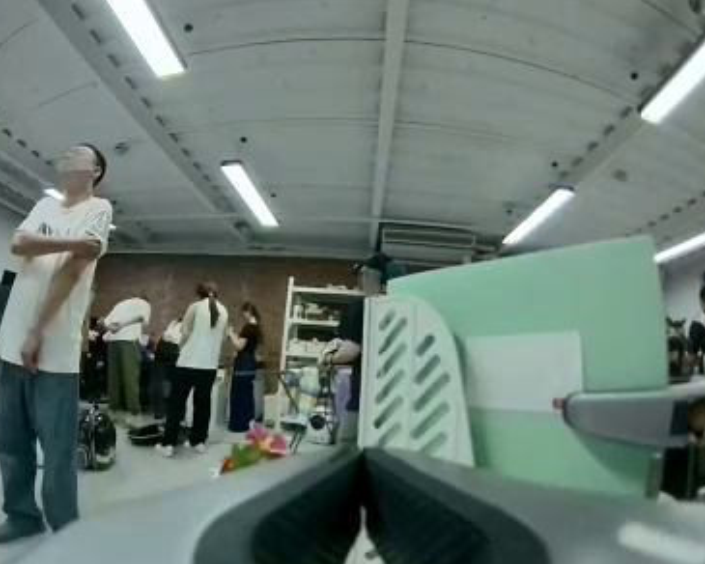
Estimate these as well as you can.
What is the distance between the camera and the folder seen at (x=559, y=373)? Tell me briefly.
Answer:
The camera is separated from the folder seen at (x=559, y=373) by 16.7 centimeters.
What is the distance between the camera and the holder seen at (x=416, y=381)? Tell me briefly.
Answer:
The camera is separated from the holder seen at (x=416, y=381) by 24.0 centimeters.
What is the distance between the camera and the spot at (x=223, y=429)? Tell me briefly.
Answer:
The camera is separated from the spot at (x=223, y=429) by 287.4 centimeters.
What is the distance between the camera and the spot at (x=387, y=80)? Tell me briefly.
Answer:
The camera is separated from the spot at (x=387, y=80) by 163.7 centimeters.
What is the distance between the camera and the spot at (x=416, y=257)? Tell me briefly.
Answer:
The camera is separated from the spot at (x=416, y=257) by 427.0 centimeters.
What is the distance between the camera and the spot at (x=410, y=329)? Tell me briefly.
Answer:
The camera is separated from the spot at (x=410, y=329) by 26.0 centimeters.
